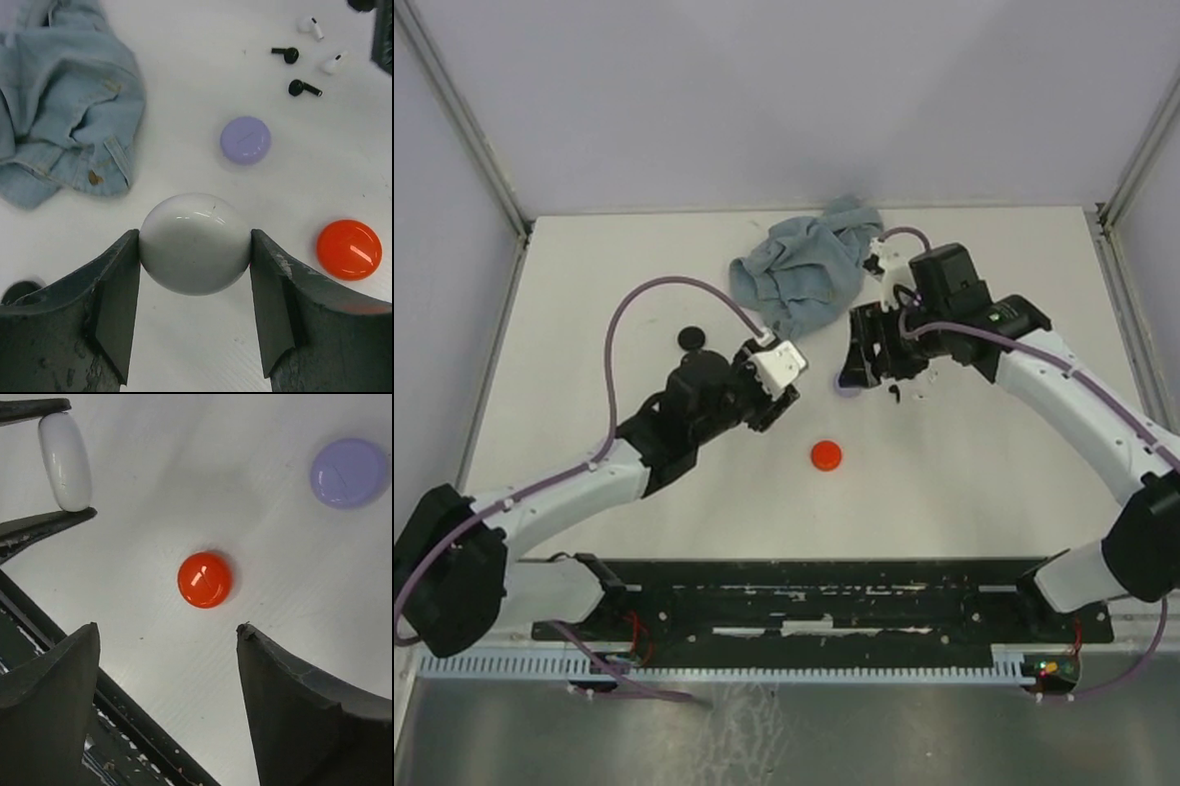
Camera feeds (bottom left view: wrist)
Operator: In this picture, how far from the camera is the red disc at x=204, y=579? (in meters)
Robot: 0.320 m
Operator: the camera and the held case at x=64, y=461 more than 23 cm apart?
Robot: no
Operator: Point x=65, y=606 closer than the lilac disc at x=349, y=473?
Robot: no
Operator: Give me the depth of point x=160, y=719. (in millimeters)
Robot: 385 mm
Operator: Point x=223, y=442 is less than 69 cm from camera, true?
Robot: yes
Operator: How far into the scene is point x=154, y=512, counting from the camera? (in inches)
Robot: 13.7 in
